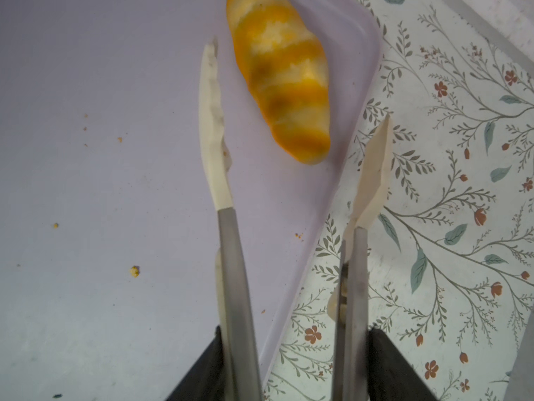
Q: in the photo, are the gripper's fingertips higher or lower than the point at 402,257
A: Lower.
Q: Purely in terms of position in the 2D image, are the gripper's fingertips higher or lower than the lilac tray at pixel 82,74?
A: Lower.
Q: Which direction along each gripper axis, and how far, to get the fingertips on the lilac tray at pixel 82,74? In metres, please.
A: Left 0.147 m, up 0.090 m, forward 0.122 m.
